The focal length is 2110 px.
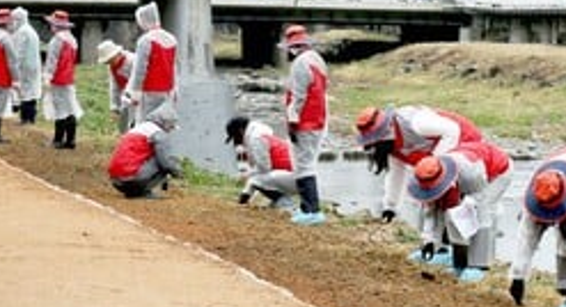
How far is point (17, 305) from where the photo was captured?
13986 millimetres

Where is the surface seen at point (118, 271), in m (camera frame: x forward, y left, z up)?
(15.72, 1.22, -0.87)

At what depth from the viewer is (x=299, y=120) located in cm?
2189

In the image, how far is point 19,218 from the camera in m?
18.9

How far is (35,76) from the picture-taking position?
104 ft

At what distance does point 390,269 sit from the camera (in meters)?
18.0

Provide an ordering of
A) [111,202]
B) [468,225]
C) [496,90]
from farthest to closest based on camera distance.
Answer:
[496,90]
[111,202]
[468,225]

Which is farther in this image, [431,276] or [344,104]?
[344,104]

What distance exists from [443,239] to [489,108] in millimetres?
34100

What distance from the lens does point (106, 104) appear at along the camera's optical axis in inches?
1753

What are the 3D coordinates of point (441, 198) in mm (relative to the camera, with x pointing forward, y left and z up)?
(17446, -1312, -371)

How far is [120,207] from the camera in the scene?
20.8 m

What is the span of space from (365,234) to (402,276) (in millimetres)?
3956

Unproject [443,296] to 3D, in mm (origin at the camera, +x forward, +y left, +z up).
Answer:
(16349, -1247, -1114)

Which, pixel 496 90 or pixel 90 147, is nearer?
pixel 90 147

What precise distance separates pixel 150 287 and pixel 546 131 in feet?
105

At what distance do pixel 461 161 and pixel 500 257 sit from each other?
18.9 ft

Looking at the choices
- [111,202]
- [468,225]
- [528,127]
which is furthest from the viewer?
[528,127]

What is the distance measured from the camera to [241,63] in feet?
251

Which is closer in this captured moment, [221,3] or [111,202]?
[111,202]

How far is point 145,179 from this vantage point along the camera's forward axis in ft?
71.8

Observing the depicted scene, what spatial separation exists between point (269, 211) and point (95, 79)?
111ft

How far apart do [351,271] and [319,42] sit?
62121 millimetres
